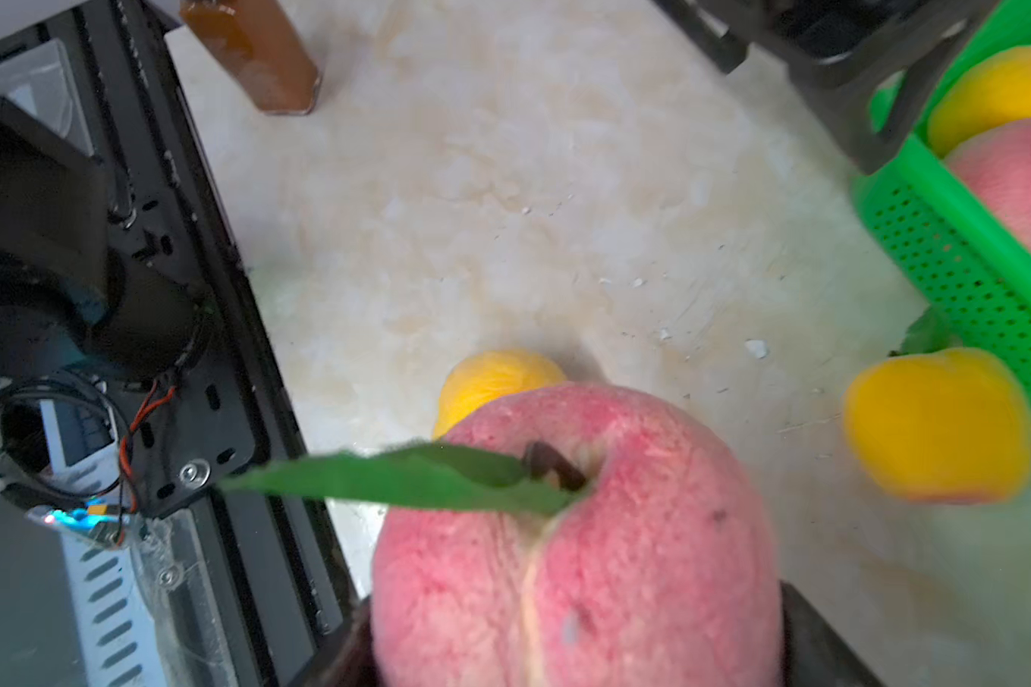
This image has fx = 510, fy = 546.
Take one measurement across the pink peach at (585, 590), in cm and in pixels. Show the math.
Real size ≈ 6.4 cm
Opposite edges: (372, 590), (781, 590)
Apparent size = 781 − 372 = 409 px
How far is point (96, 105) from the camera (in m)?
0.40
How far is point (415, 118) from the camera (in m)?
0.38
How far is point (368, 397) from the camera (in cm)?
31.3
